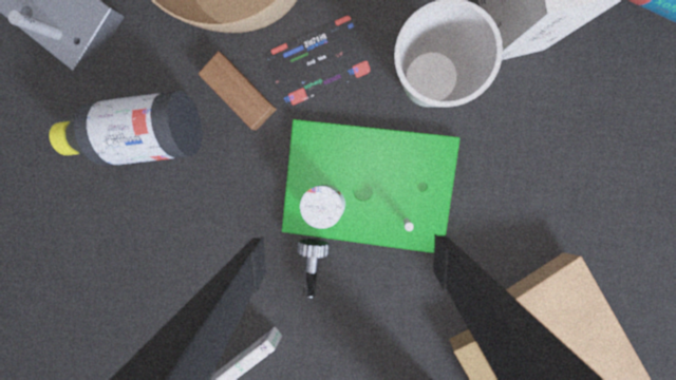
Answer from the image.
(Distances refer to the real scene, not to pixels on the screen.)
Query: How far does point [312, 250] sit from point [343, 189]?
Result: 6.3 cm
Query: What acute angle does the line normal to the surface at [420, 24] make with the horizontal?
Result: 8 deg
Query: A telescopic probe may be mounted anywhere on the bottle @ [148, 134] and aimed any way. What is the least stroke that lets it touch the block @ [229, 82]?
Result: 2.0 cm
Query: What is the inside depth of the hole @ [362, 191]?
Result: 0.6 cm
